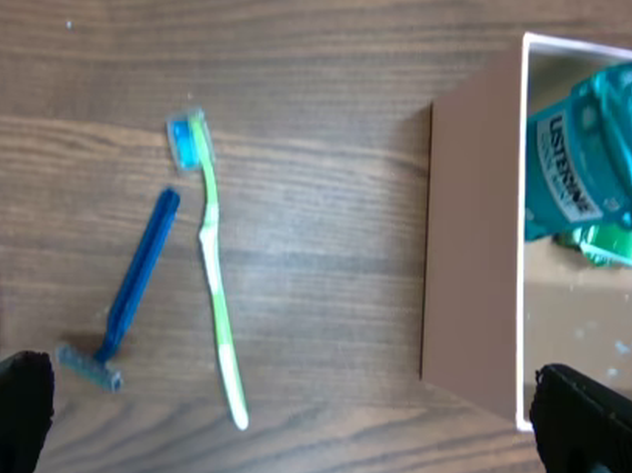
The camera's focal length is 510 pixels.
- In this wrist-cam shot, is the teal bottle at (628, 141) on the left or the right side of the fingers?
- Right.
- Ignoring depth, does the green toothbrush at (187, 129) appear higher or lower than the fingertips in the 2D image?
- Higher.
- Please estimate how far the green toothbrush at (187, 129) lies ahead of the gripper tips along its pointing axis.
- About 0.223 m.
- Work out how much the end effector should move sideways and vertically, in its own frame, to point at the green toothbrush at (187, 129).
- Left 0.062 m / down 0.022 m.
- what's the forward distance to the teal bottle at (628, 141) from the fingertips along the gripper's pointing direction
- About 0.123 m.
